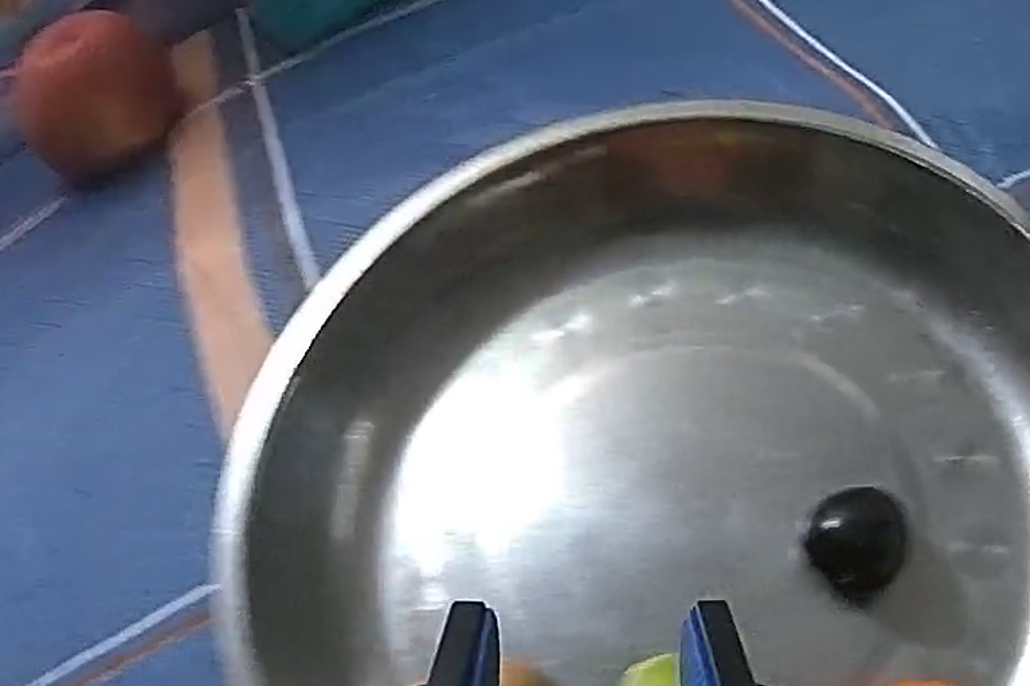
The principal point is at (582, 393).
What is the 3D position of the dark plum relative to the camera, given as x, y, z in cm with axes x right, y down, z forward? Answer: (6.1, 2.8, 17.6)
